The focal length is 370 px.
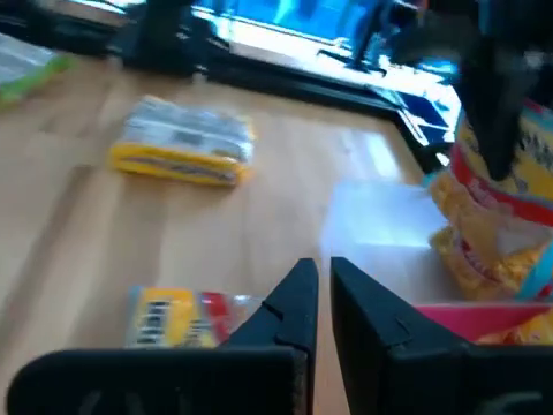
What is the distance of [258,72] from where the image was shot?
0.565 meters

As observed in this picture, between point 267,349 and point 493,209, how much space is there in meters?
0.282

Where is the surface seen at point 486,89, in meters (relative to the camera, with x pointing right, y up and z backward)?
(0.140, 0.079, -0.241)

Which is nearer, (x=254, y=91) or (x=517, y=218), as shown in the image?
(x=517, y=218)

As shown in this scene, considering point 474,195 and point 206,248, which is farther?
point 206,248

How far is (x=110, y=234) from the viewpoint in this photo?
0.978 feet

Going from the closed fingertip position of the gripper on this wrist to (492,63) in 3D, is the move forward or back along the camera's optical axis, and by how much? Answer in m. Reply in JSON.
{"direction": "forward", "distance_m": 0.122}

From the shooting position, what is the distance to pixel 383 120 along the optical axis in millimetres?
596

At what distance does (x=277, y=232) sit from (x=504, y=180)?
7.46 inches

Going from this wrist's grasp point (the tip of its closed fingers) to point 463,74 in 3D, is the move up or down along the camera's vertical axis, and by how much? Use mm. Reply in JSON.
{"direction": "up", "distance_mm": 110}

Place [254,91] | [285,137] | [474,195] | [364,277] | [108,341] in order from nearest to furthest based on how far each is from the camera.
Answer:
1. [364,277]
2. [108,341]
3. [474,195]
4. [285,137]
5. [254,91]

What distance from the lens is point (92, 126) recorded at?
1.282ft

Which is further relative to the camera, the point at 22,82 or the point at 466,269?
the point at 22,82

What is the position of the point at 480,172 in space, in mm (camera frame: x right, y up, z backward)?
(151, 26, -268)

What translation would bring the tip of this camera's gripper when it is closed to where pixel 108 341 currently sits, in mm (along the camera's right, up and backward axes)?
(-120, -66, -130)

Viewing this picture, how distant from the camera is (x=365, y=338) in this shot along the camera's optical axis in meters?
0.069

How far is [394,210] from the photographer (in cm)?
42.2

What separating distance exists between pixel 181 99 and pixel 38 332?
0.326 metres

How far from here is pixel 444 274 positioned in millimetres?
364

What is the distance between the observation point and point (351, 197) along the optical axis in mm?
420

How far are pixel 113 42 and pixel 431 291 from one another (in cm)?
48.1

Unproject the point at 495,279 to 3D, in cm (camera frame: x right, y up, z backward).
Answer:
(16.9, -5.5, -27.8)

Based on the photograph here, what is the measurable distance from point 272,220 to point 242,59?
32.3 centimetres

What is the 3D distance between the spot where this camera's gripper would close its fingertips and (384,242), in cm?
28.5

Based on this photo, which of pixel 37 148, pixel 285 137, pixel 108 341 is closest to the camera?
pixel 108 341

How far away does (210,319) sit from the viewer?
230mm
